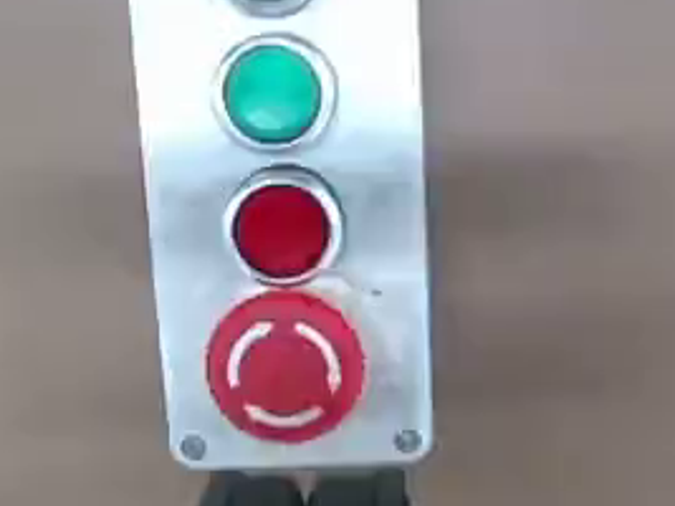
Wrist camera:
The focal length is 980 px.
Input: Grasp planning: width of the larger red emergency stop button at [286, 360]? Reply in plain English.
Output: 0.038 m, roughly.
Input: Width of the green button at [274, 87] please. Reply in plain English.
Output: Around 0.024 m across.
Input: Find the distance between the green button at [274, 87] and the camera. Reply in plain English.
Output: 0.233 m from the camera.
